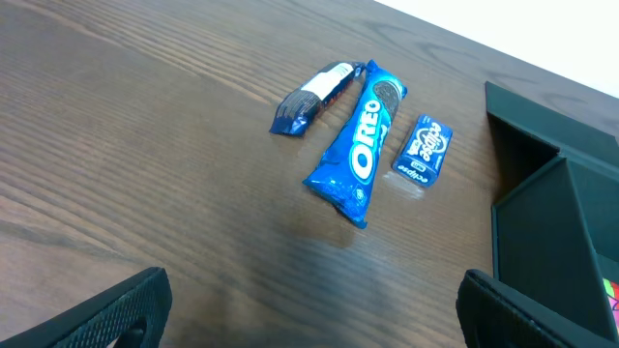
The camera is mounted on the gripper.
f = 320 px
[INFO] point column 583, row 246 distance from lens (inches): 7
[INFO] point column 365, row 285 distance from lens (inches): 9
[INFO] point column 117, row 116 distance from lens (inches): 10
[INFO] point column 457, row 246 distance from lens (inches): 10
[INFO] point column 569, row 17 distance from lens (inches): 20
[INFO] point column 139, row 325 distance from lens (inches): 3
